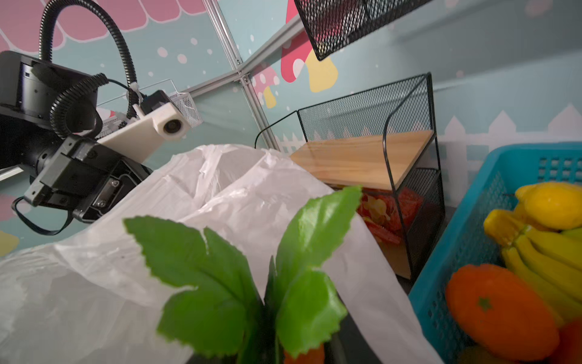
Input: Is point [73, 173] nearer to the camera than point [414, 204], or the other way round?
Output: point [73, 173]
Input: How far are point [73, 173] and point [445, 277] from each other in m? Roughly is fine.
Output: about 0.37 m
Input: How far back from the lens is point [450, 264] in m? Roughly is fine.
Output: about 0.22 m
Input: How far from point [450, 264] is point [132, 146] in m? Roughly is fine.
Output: about 0.37 m
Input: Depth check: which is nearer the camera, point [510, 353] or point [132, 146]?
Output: point [510, 353]
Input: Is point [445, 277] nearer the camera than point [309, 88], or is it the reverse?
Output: point [445, 277]
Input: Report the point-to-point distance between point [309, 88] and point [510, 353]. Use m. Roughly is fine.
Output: about 0.57 m
